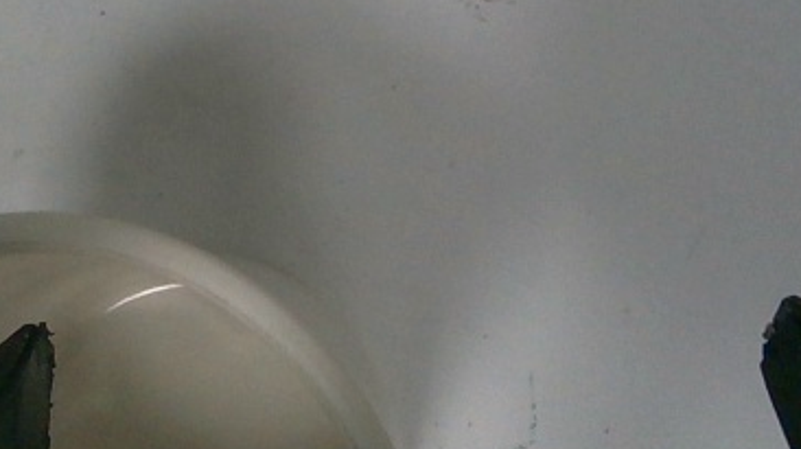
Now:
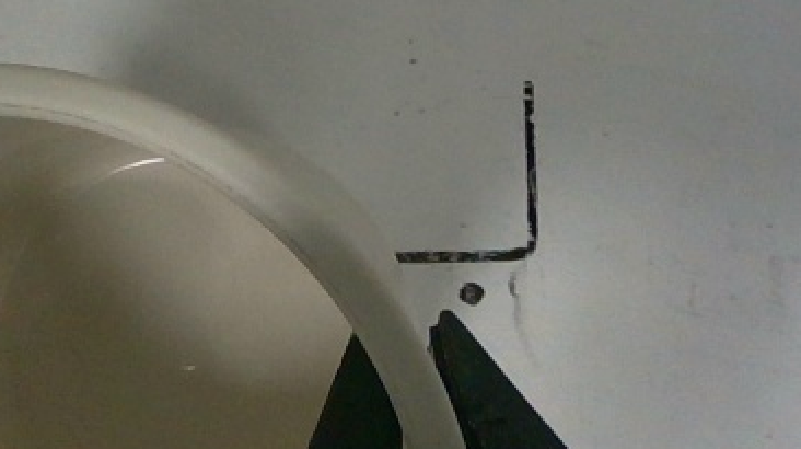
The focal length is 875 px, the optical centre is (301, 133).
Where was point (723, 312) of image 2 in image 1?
out of view
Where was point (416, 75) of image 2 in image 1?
[143, 283]
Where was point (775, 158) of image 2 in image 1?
[473, 358]
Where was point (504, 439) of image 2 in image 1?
on the gripper
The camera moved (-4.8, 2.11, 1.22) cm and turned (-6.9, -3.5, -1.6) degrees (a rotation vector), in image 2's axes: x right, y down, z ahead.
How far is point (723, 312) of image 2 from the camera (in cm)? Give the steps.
Match in image 1: out of view, so can't triangulate
Depth ≈ 17.2 cm
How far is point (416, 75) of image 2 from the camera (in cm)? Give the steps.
Match in image 1: (143, 283)
Lens distortion: small
Without the rotation = (143, 283) rotated by (6.9, 3.5, 1.6) degrees = (197, 172)
Parallax in x = 197 - 416 = -219 px
Pixels from centre = 197 - 301 = -104 px
Depth = (focal length * move right - pixels from centre * move ahead) / parallax = (875 * (-4.8) - (-104) * 1.22) / (-219) = (-4200 - (-126.88)) / (-219) = -4073.12 / (-219) = 18.6 cm
